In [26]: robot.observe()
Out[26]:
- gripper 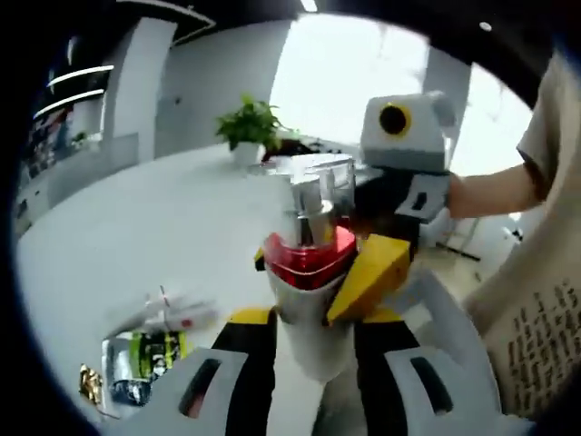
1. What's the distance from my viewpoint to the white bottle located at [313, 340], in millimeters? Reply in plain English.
The depth is 87 millimetres.
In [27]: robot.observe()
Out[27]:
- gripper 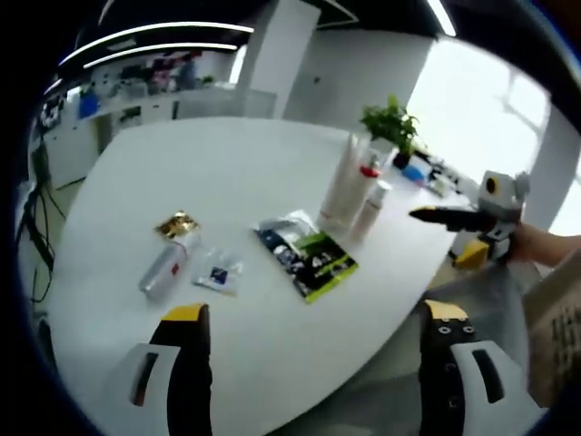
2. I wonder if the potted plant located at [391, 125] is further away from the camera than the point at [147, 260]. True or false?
True.
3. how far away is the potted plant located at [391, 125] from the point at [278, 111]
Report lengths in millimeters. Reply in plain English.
About 2245 millimetres apart.
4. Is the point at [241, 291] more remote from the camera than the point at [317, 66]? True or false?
False.
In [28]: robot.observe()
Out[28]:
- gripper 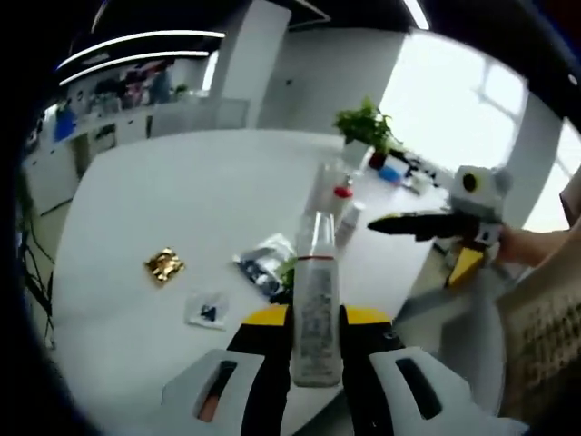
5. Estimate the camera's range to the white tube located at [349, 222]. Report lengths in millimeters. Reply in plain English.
Roughly 339 millimetres from the viewpoint.
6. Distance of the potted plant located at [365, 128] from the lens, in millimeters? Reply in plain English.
Its depth is about 904 millimetres.
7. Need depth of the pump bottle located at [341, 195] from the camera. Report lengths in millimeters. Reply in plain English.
About 340 millimetres.
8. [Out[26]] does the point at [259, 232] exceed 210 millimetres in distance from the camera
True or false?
True.
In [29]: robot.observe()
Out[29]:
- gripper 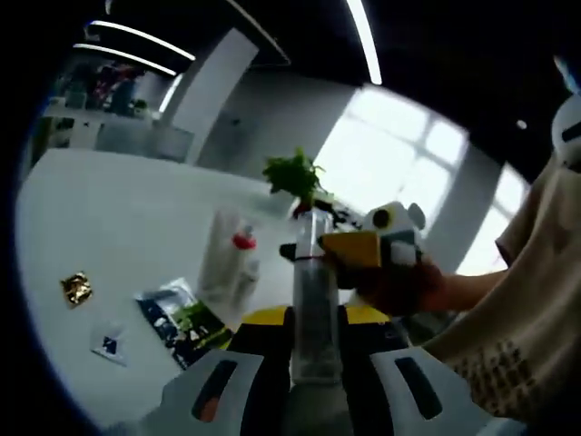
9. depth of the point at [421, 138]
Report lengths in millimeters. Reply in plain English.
Estimated at 1991 millimetres.
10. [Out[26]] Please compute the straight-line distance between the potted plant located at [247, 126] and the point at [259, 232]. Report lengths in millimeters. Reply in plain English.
I'd say 614 millimetres.
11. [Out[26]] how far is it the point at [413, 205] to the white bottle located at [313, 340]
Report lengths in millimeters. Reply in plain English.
The distance is about 96 millimetres.
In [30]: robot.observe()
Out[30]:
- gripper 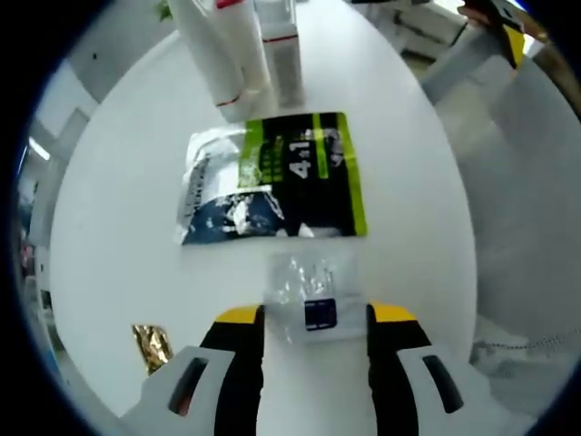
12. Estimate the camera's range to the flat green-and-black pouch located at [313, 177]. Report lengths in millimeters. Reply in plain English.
The depth is 145 millimetres.
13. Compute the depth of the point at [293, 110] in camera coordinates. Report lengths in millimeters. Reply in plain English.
Roughly 170 millimetres.
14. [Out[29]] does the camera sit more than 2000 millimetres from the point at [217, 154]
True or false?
True.
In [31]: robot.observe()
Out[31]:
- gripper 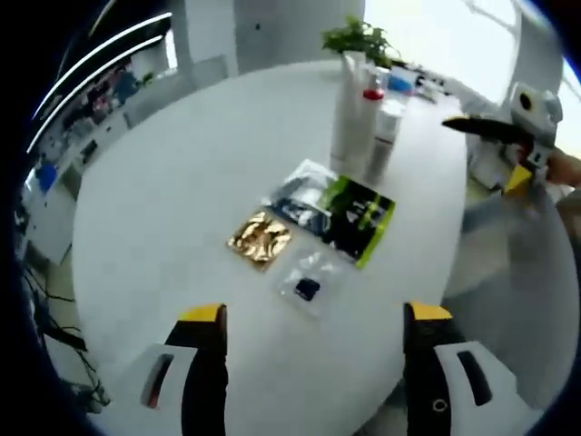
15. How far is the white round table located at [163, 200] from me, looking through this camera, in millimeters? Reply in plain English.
265 millimetres, roughly.
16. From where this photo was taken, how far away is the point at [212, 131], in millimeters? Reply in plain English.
394 millimetres, roughly.
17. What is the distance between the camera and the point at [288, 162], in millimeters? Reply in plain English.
About 315 millimetres.
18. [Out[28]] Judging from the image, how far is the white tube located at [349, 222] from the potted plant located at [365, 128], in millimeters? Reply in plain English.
It's about 788 millimetres.
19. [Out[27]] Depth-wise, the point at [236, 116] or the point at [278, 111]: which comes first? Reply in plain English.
That would be the point at [236, 116].
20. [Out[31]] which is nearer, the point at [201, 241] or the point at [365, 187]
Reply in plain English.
It looks like the point at [201, 241] is nearer.
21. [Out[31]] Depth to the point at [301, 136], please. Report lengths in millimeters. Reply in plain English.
Maybe 366 millimetres.
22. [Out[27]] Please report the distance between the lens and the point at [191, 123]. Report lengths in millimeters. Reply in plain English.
Somewhere near 715 millimetres.
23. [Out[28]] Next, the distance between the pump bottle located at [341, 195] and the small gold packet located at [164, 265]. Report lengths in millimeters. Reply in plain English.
The distance is about 337 millimetres.
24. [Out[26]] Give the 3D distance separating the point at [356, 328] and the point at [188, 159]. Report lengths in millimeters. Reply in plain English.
Around 1197 millimetres, point to point.
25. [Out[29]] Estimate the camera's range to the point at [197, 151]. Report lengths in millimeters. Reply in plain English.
About 2396 millimetres from the camera.
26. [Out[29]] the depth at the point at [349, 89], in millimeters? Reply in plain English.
Its depth is about 2278 millimetres.
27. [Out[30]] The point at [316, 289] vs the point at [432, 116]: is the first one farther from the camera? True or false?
False.
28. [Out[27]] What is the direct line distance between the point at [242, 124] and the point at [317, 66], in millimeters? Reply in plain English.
About 2683 millimetres.
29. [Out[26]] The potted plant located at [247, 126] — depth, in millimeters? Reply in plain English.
802 millimetres, roughly.
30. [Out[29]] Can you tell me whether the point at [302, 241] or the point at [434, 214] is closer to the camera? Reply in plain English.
The point at [302, 241], by the look of it.
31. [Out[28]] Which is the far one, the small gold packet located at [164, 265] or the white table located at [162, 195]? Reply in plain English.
The white table, I'd say.
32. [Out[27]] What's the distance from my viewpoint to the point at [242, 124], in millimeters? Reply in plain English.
Around 827 millimetres.
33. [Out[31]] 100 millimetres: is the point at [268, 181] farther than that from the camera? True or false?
True.
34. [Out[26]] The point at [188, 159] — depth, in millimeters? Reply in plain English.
It's about 927 millimetres away.
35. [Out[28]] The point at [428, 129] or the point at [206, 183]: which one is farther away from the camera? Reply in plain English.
The point at [428, 129] is more distant.
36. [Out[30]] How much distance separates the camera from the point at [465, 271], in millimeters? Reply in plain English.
About 125 millimetres from the camera.
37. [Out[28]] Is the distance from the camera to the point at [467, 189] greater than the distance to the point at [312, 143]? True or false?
False.
